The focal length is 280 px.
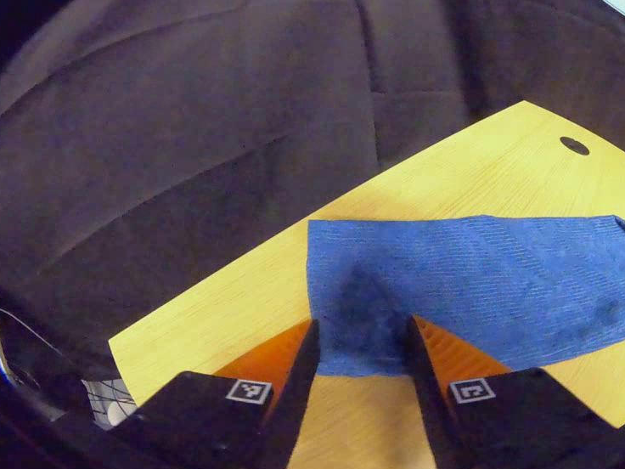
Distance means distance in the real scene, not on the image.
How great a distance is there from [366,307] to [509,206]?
163 mm

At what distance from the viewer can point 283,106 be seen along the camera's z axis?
1.639 ft

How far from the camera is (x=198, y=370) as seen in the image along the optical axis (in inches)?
6.25

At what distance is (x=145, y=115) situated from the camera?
389mm

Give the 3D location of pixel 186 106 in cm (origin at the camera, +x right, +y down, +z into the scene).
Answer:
(-25.4, -27.0, 42.7)

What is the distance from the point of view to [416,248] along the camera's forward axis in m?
0.189

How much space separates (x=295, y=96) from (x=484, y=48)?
0.418m

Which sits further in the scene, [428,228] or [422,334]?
[428,228]

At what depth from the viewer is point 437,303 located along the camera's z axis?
0.157 meters

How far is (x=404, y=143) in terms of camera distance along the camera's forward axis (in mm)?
628

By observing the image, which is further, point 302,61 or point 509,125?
point 302,61

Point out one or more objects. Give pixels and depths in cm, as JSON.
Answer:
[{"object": "sleeve", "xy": [488, 283], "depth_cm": 15.6}, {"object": "table", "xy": [497, 164], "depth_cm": 23.1}]

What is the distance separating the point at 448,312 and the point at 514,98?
1.768ft

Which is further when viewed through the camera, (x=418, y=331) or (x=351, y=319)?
(x=351, y=319)

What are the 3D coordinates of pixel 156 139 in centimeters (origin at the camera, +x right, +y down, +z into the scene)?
(-30.9, -19.9, 43.2)

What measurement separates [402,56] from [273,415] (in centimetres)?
65.1

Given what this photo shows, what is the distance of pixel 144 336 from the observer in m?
0.185

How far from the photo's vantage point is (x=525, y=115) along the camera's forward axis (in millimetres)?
305
